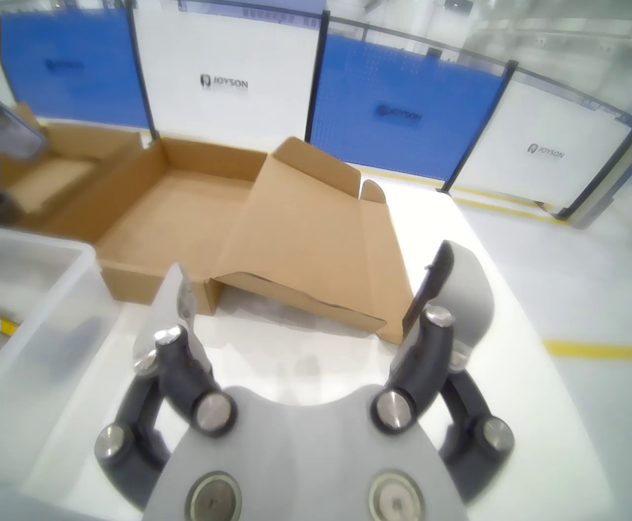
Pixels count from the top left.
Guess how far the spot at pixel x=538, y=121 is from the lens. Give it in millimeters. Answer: About 2034 millimeters
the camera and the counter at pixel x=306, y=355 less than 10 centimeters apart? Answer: No
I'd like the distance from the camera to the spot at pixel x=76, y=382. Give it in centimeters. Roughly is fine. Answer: About 21 centimeters
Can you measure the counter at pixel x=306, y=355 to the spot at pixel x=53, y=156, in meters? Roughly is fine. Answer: About 0.66 meters
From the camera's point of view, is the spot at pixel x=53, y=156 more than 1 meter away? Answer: No
